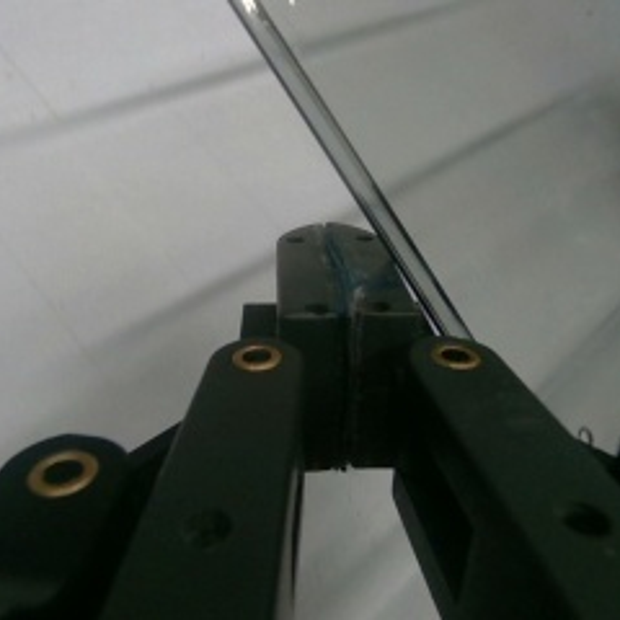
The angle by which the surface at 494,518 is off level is 80 deg.
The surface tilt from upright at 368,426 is 48 deg.
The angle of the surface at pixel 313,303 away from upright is 59 deg.
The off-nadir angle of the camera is 34 deg.
